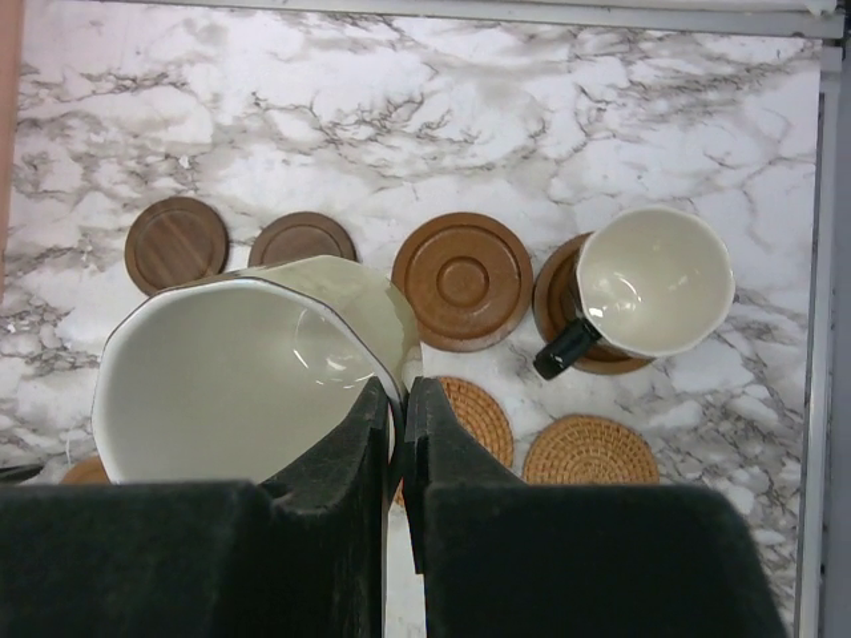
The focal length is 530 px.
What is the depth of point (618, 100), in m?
0.420
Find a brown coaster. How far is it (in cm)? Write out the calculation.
Position in the image: (462, 269)
Endpoints: (435, 218), (497, 340)
Apparent size = √((497 - 435)² + (340 - 218)²) = 137 px
Actual size ≈ 10.7 cm
Depth = focal length × actual size / apparent size = 530 × 10.7 / 137 = 41.4 cm
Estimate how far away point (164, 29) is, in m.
0.464
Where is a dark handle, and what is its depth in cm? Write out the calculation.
Position in the image: (580, 335)
Endpoints: (540, 373), (591, 325)
Apparent size = √((591 - 540)² + (373 - 325)²) = 70 px
Actual size ≈ 4.0 cm
Depth = focal length × actual size / apparent size = 530 × 4.0 / 70 = 30.3 cm
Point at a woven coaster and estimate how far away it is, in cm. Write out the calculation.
Position in the image: (583, 451)
Endpoints: (531, 449), (649, 449)
Apparent size = 649 - 531 = 118 px
Actual size ≈ 8.7 cm
Depth = focal length × actual size / apparent size = 530 × 8.7 / 118 = 39.1 cm
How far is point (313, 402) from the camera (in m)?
0.193
